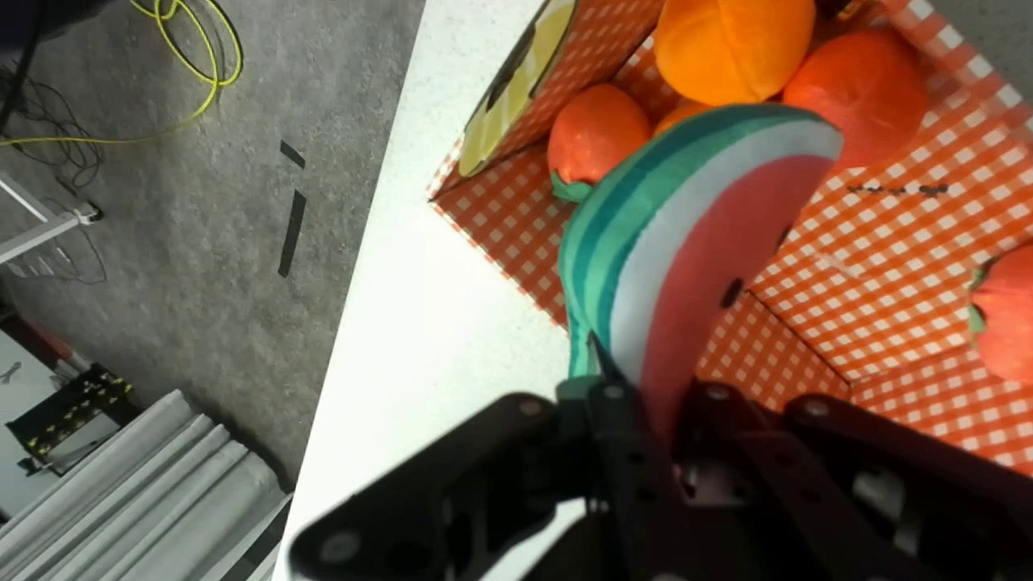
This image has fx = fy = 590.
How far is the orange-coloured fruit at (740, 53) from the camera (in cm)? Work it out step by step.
True size: about 5.5 cm
Edge pixels: (654, 53), (805, 53)
Size in pixels = 805 - 654 = 151 px
Distance from the camera = focal length * true size / size in pixels = 590 * 5.5 / 151 = 21.5 cm
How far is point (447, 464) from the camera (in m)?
0.103
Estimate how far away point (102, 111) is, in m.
2.330
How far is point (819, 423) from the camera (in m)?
0.115
